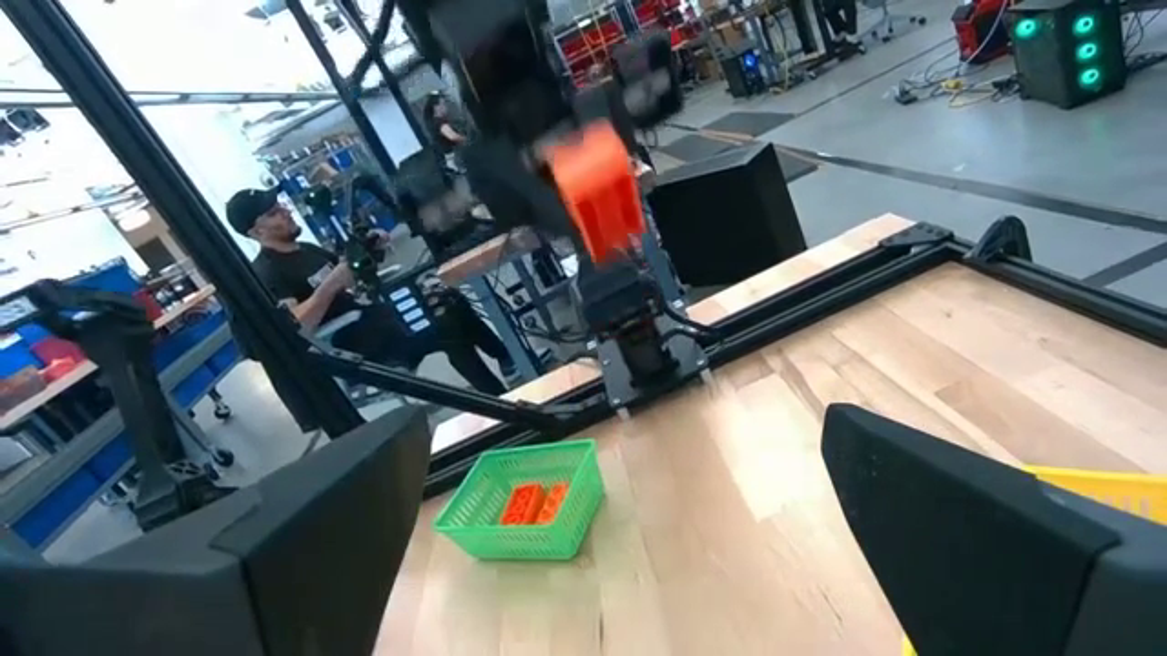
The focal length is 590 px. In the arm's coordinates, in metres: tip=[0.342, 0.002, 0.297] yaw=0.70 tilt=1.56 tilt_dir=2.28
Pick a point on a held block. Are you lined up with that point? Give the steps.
Held block: pixel (593, 192)
Spot straight below the gripper: below the image
Gap right in the image: about 0.001 m
Gap up in the image: about 0.198 m
Image right, in the arm's axes = (cos(yaw), sin(yaw)) = (cos(0.70), sin(0.70)) = (0.765, 0.644)
Image up, in the arm's axes = (-sin(yaw), cos(yaw)) = (-0.644, 0.765)
Move = gap right * image right + gap up * image up = 0.001 * (0.765, 0.644) + 0.198 * (-0.644, 0.765) = (-0.127, 0.152) m
Goal = tip + move = (0.342, 0.002) + (-0.127, 0.152) = (0.215, 0.154) m
Length of the move = sqrt((-0.127)^2 + 0.152^2) = 0.198 m
Lined up (within 0.02 m)? 0.198 >= 0.02, so no
